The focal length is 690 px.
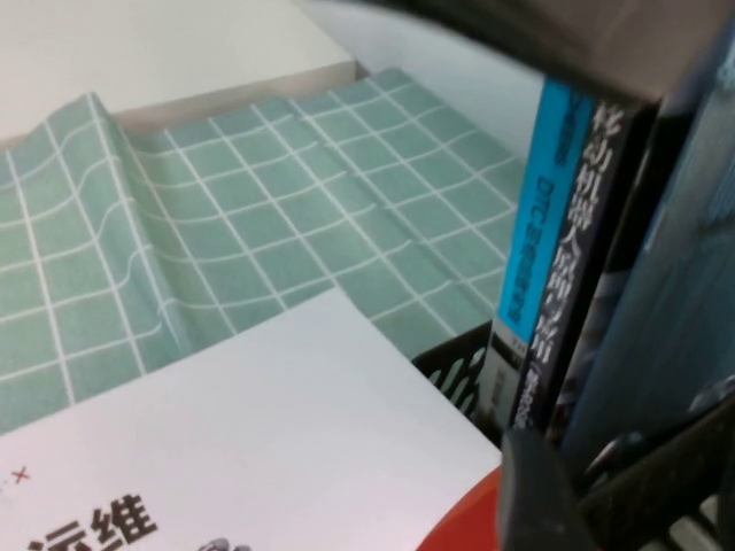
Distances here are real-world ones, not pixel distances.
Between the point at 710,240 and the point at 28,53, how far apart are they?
0.662 metres

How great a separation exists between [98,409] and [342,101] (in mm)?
452

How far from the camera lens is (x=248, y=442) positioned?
248 mm

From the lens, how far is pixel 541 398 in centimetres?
25.3

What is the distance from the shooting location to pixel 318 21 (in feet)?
2.516

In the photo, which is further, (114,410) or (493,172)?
(493,172)

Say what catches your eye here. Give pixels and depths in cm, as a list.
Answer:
- dark blue-teal softcover book (660, 288): 20.9 cm
- black-spined volume (574, 264): 21.5 cm

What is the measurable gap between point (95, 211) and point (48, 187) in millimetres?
56

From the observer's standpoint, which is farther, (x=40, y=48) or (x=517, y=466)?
(x=40, y=48)

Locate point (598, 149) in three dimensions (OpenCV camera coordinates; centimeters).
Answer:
(6.6, -3.7, 19.2)

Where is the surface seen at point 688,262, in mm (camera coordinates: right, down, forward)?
(97, -7, 207)

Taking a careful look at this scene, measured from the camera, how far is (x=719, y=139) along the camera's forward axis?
17.6cm

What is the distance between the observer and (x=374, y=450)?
0.249 metres

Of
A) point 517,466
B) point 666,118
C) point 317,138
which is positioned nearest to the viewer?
point 517,466

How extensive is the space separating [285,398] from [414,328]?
0.621ft

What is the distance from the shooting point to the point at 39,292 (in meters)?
0.451

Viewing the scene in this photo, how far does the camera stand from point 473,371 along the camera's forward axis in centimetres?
32.8

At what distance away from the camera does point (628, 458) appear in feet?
0.906
